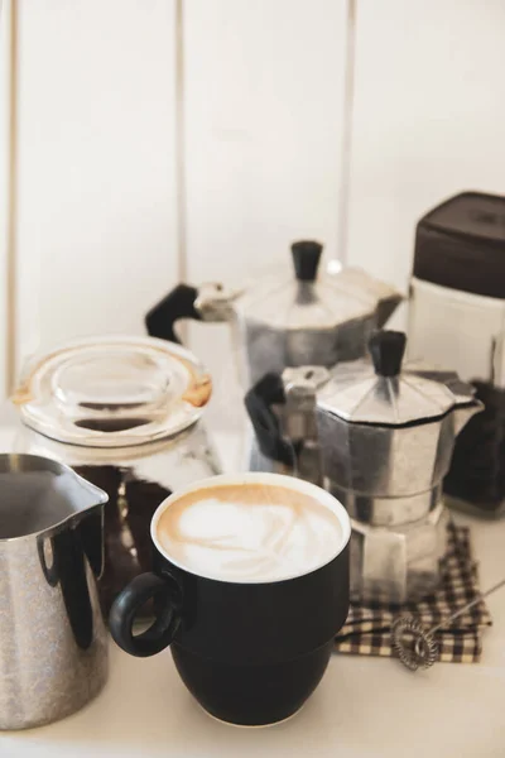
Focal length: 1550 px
Quick one: depth of the glass lid at x=114, y=392?

around 82.4 centimetres

What's the depth to the black coffee cup?

around 71.3 centimetres

what depth is pixel x=62, y=416 at

around 80.8 centimetres

Find the depth of pixel x=226, y=428.

around 104.0 centimetres

